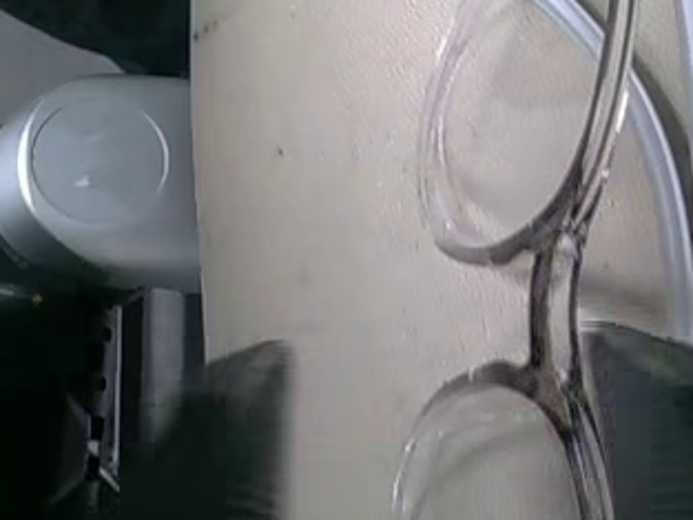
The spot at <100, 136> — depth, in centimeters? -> It's roughly 33.2 cm from the lens.
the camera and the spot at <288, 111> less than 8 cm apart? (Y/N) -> N
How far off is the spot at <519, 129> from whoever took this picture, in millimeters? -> Depth: 136 mm.
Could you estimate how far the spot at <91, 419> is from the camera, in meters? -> It's 0.347 m away.
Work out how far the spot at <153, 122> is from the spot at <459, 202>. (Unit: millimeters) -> About 218 mm, straight-line.
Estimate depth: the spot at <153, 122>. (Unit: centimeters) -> Roughly 33.5 cm from the viewpoint.
